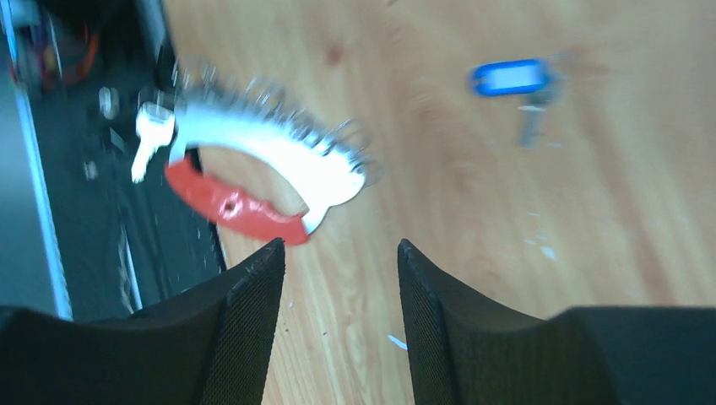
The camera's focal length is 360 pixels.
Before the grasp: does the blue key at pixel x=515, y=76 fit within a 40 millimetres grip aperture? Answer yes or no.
yes
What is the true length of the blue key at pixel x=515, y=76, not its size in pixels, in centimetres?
Probably 5 centimetres.
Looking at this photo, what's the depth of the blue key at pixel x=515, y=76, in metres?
Maybe 0.24 metres.
